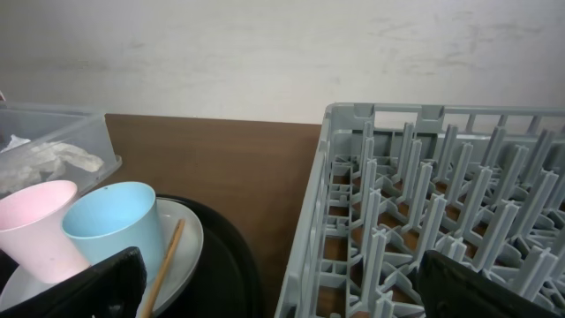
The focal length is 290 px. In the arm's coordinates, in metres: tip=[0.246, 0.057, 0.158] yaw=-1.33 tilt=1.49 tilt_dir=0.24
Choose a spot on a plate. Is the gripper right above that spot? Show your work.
Plate: at (22, 287)
Spot straight below the gripper: below the image
Gap right in the image ≈ -0.256 m
Gap up in the image ≈ 0.111 m
Image right, in the arm's axes = (cos(yaw), sin(yaw)) = (cos(-1.33), sin(-1.33)) = (0.238, -0.971)
Image up, in the arm's axes = (-sin(yaw), cos(yaw)) = (0.971, 0.238)
Move = gap right * image right + gap up * image up = -0.256 * (0.238, -0.971) + 0.111 * (0.971, 0.238) = (0.047, 0.275) m
Target = tip + move = (0.246, 0.057) + (0.047, 0.275) = (0.293, 0.332) m
Length of the move = sqrt(0.047^2 + 0.275^2) = 0.279 m
Lined up (within 0.02 m)? 0.279 >= 0.02, so no
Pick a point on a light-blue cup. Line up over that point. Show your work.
Light-blue cup: at (110, 220)
Spot straight below the gripper: below the image
Gap right in the image ≈ -0.173 m
Gap up in the image ≈ 0.148 m
Image right, in the arm's axes = (cos(yaw), sin(yaw)) = (cos(-1.33), sin(-1.33)) = (0.238, -0.971)
Image up, in the arm's axes = (-sin(yaw), cos(yaw)) = (0.971, 0.238)
Move = gap right * image right + gap up * image up = -0.173 * (0.238, -0.971) + 0.148 * (0.971, 0.238) = (0.103, 0.203) m
Target = tip + move = (0.246, 0.057) + (0.103, 0.203) = (0.349, 0.260) m
Length of the move = sqrt(0.103^2 + 0.203^2) = 0.228 m
Lined up already (within 0.02 m)? 0.228 >= 0.02, so no
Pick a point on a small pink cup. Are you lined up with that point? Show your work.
Small pink cup: at (36, 244)
Spot straight below the gripper: below the image
Gap right in the image ≈ -0.220 m
Gap up in the image ≈ 0.115 m
Image right, in the arm's axes = (cos(yaw), sin(yaw)) = (cos(-1.33), sin(-1.33)) = (0.238, -0.971)
Image up, in the arm's axes = (-sin(yaw), cos(yaw)) = (0.971, 0.238)
Move = gap right * image right + gap up * image up = -0.220 * (0.238, -0.971) + 0.115 * (0.971, 0.238) = (0.059, 0.241) m
Target = tip + move = (0.246, 0.057) + (0.059, 0.241) = (0.305, 0.298) m
Length of the move = sqrt(0.059^2 + 0.241^2) = 0.248 m
Lined up (within 0.02 m)? 0.248 >= 0.02, so no
